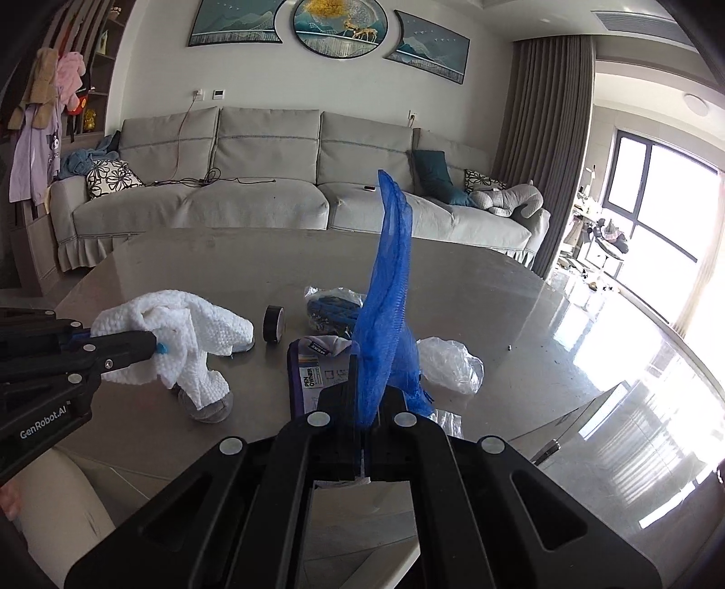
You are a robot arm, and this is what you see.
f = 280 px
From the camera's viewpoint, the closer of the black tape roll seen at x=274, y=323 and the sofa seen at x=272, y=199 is the black tape roll.
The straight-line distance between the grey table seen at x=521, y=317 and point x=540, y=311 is 0.096 metres.
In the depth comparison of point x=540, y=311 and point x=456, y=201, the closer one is point x=540, y=311.
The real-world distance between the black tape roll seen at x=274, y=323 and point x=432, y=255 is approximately 0.543 metres.
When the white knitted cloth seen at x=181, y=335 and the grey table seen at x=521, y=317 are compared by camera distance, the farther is the grey table.
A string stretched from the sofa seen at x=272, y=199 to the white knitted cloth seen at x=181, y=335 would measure 1.253 metres.
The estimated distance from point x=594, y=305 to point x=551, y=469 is 2.558 metres.
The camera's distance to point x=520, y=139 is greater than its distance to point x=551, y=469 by 1.786 metres.
